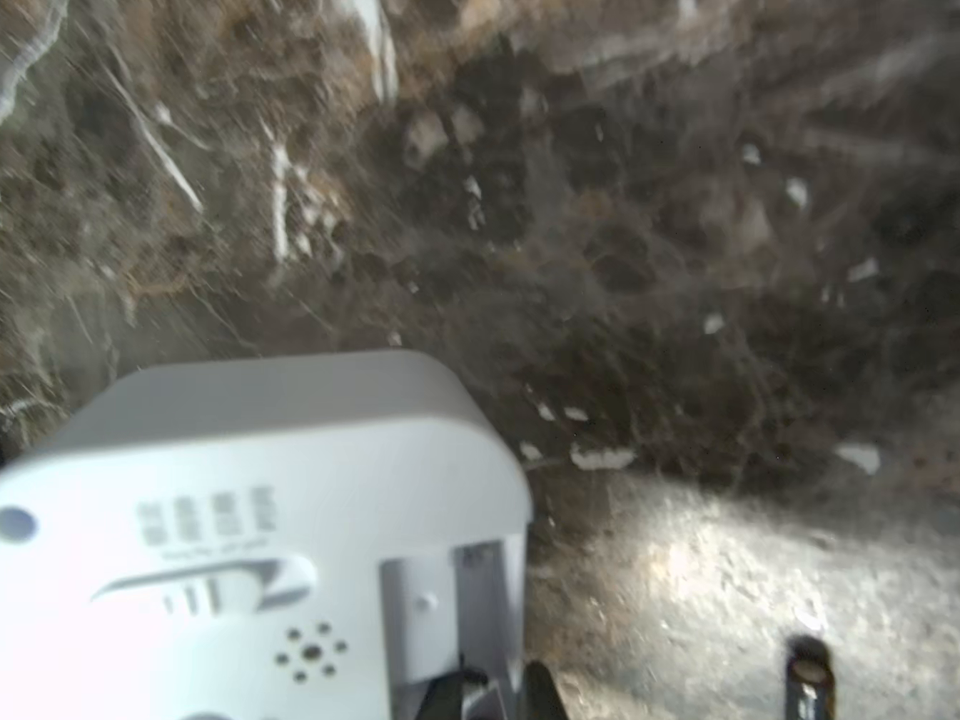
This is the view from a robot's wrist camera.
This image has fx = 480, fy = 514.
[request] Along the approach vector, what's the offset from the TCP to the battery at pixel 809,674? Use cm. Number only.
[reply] 1.3
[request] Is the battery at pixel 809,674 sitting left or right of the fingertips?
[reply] right
